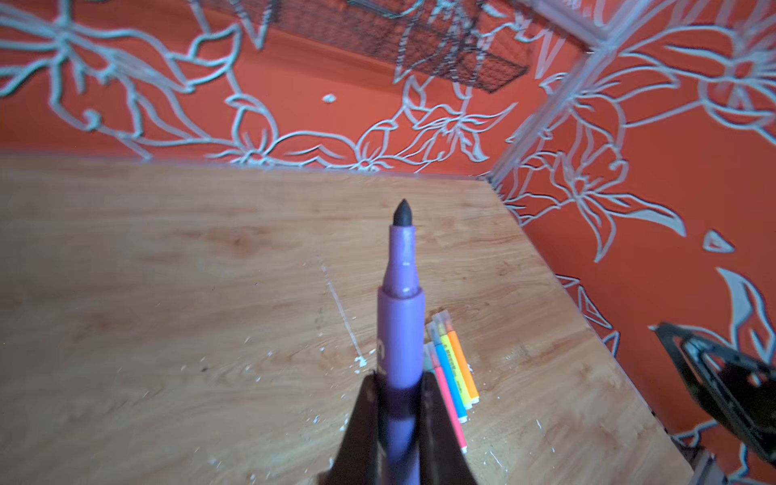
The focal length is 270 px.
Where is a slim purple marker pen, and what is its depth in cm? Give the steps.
Location: (405, 391)
Endpoints: (377, 341), (423, 342)
Size in the image = √((423 - 377)² + (342 - 341)²) = 46 px
Physical size ≈ 1.4 cm
Depth = focal length × physical size / size in the image = 270 × 1.4 / 46 = 8.2 cm
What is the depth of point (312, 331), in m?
0.38
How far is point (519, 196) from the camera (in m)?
0.84
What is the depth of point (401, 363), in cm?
8.2
